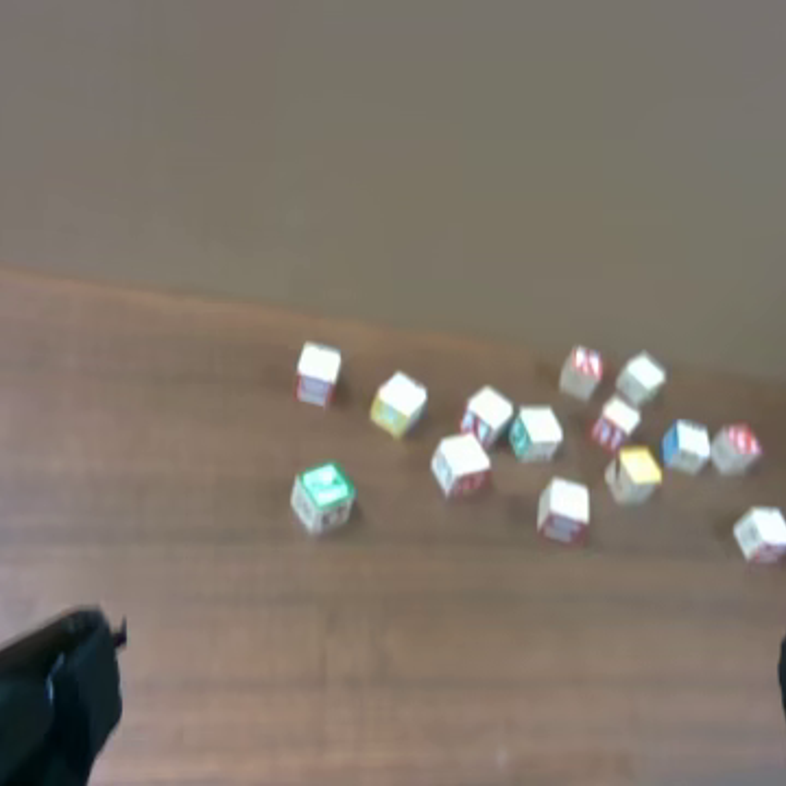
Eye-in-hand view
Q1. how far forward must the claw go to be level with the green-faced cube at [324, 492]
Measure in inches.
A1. That'd be 12.5 in.

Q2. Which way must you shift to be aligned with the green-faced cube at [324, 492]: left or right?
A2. The green-faced cube at [324, 492]? left.

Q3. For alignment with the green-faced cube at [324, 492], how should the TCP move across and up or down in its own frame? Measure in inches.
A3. Go 3.6 in to the left and 7.5 in down.

